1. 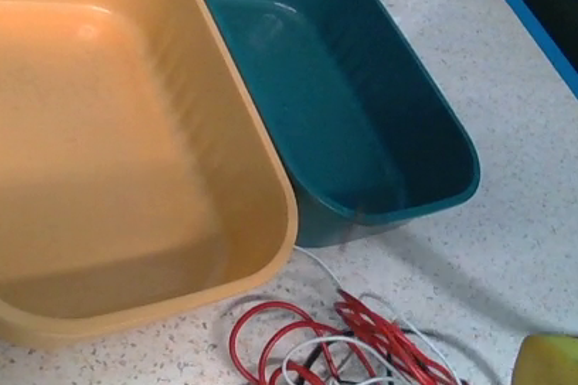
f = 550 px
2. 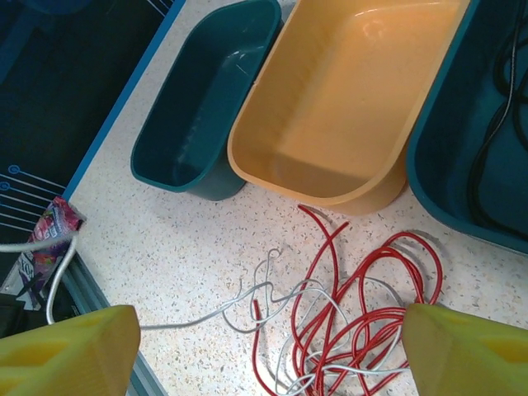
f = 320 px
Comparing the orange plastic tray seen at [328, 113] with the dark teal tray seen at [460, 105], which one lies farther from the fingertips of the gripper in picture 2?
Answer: the orange plastic tray
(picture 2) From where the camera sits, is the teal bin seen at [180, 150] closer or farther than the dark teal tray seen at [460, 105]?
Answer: farther
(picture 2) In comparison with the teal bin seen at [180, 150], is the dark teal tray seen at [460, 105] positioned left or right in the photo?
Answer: right
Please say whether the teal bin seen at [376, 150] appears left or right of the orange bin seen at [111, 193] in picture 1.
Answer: right
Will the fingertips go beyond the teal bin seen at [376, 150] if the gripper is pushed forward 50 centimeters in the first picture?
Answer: yes
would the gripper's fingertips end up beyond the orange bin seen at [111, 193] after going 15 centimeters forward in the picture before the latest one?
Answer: no
